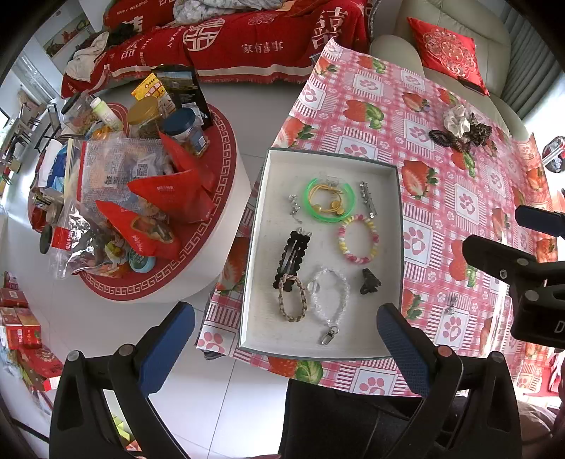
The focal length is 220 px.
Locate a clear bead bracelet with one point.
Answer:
(328, 295)

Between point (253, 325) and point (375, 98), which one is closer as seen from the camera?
point (253, 325)

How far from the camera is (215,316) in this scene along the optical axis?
0.28 metres

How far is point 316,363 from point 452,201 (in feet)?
1.24

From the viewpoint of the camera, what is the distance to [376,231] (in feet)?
1.01

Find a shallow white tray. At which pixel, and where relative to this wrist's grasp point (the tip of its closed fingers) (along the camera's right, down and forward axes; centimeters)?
(393, 226), offset (16.7, -5.8, 17.3)

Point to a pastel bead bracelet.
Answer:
[358,238]

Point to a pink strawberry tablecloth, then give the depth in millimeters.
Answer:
[441, 197], 326 millimeters

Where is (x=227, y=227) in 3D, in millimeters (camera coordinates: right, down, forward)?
(-163, -38, 605)

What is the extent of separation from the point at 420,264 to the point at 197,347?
1.174 ft

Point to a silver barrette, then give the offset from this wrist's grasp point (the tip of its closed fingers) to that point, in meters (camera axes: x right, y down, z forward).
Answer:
(367, 198), offset (0.129, -0.100, 0.187)

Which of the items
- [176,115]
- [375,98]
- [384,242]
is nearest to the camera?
[384,242]

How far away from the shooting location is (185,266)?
1.696 feet

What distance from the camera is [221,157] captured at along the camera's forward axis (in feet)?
1.92

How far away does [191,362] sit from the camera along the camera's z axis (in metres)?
0.78

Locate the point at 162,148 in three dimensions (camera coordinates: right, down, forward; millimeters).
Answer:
(-314, -239, 459)

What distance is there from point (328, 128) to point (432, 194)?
231 millimetres

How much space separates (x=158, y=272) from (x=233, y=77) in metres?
1.17

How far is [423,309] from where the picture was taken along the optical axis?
285 millimetres

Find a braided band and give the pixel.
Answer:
[292, 298]

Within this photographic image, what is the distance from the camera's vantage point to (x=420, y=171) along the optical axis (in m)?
0.34

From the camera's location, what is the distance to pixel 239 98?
1054 mm

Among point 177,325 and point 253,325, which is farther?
point 253,325
